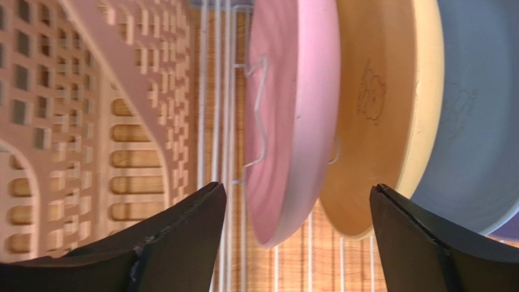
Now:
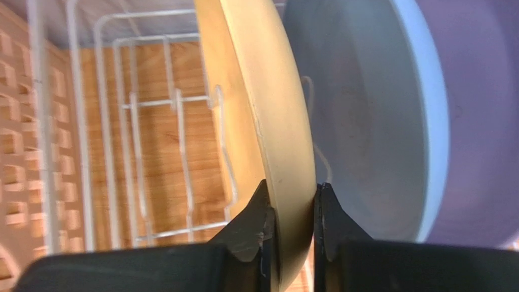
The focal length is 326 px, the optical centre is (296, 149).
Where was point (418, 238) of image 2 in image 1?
[516, 204]
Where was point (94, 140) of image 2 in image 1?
[206, 90]
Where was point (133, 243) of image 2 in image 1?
[227, 184]
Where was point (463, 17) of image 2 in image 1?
out of view
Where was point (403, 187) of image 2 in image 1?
[507, 163]
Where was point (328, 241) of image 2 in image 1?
on the gripper
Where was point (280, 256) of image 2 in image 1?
on the gripper
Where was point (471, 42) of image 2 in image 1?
out of view
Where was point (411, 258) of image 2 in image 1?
on the gripper
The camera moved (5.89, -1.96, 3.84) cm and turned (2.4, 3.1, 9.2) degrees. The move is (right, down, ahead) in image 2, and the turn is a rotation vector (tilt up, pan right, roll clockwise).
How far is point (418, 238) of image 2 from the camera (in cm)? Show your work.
Same point in image 1: (516, 204)
Lens distortion: small
Without the rotation = (516, 204) rotated by (-2.4, -3.1, -9.2) degrees = (499, 182)
Shift in x = 499 - 418 = 81 px
Pixels from centre = 499 - 296 = 203 px
Depth = (focal length * move right - pixels from centre * move ahead) / shift = (326 * 5.89 - 203 * 3.84) / 81 = (1920.14 - 779.52) / 81 = 1140.62 / 81 = 14.1 cm
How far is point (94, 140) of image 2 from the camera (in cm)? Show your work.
Same point in image 1: (206, 90)
Lens distortion: small
Without the rotation = (206, 90) rotated by (-2.4, -3.1, -9.2) degrees = (180, 120)
Shift in x = 180 - 94 = 86 px
Pixels from centre = 180 - 296 = -116 px
Depth = (focal length * move right - pixels from centre * move ahead) / shift = (326 * 5.89 - (-116) * 3.84) / 86 = (1920.14 - (-445.44)) / 86 = 2365.58 / 86 = 27.5 cm
